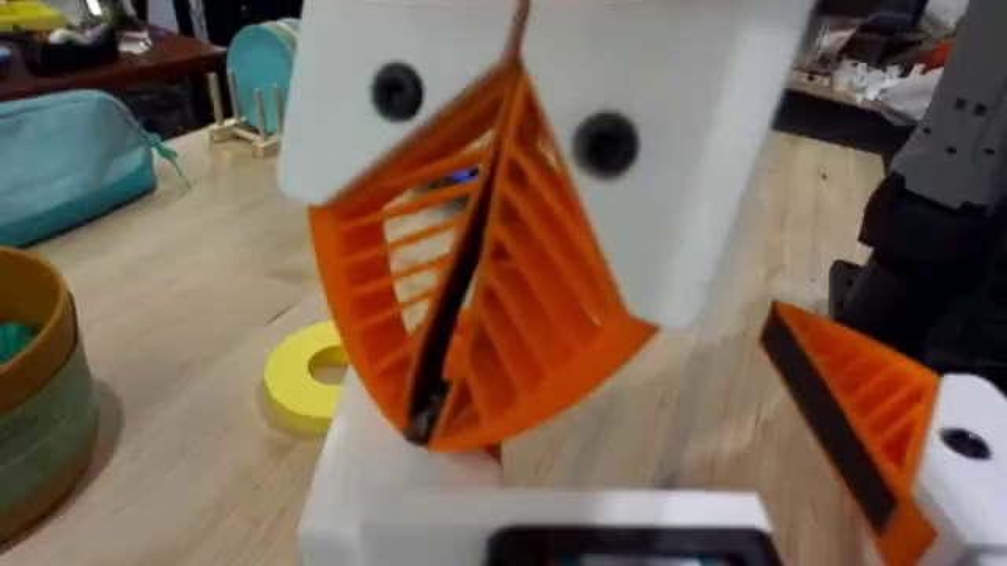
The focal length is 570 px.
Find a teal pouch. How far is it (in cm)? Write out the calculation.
Pixel: (79, 143)
Edges: (88, 91), (88, 219)
Size in pixels = 219 - 91 = 128 px
Real size ≈ 11.4 cm
Distance = focal length · real size / size in pixels = 570 · 11.4 / 128 = 50.8 cm
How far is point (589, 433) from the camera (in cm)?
36.0
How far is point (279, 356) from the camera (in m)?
0.369
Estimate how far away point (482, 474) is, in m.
0.150
